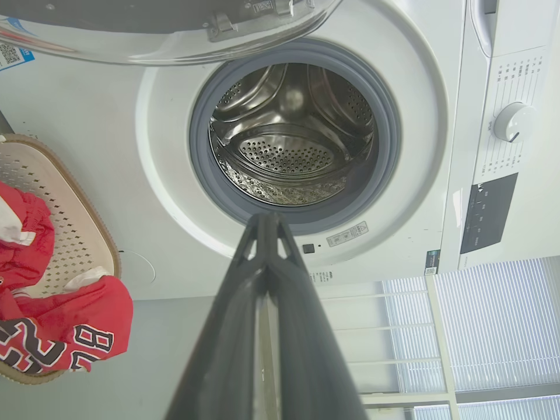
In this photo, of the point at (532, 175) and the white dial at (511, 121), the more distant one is the point at (532, 175).
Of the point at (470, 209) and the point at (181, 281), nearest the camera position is the point at (470, 209).
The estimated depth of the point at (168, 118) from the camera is 453 mm.
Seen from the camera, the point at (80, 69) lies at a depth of 402 mm.
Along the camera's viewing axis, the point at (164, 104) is 441 mm out.
